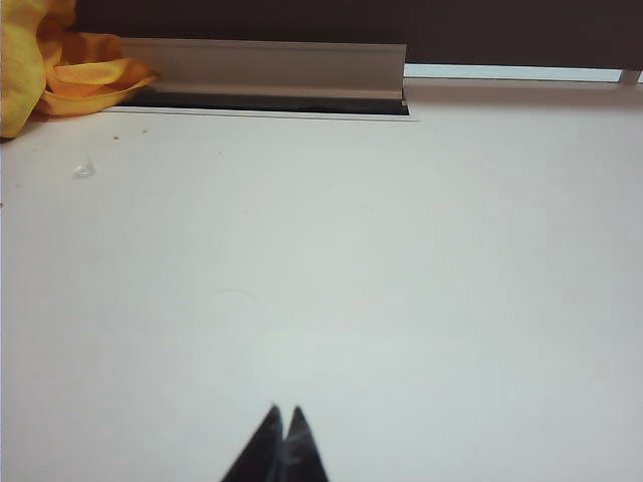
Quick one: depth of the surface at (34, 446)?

about 210 mm

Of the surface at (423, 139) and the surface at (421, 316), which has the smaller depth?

the surface at (421, 316)

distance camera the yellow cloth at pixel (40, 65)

about 494 mm

